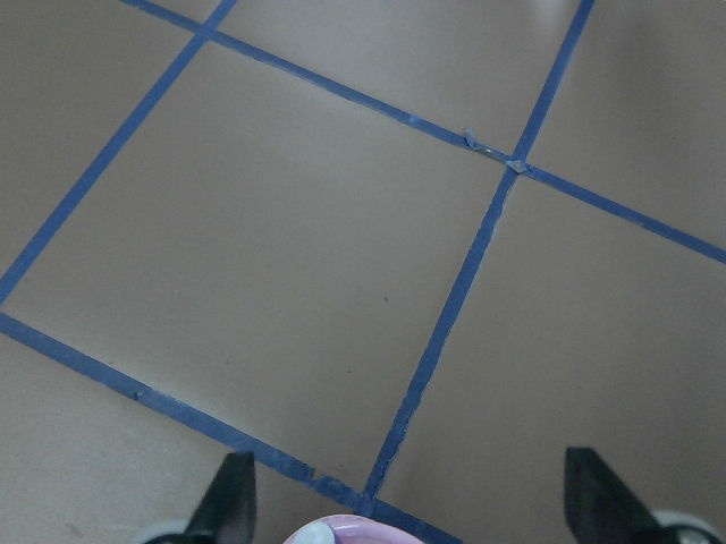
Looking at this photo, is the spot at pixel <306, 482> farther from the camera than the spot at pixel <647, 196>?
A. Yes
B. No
B
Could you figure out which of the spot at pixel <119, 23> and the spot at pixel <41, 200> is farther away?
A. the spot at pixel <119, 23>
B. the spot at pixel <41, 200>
A
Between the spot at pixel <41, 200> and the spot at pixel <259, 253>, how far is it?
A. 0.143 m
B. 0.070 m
A
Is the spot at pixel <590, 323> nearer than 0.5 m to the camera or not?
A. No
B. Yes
B
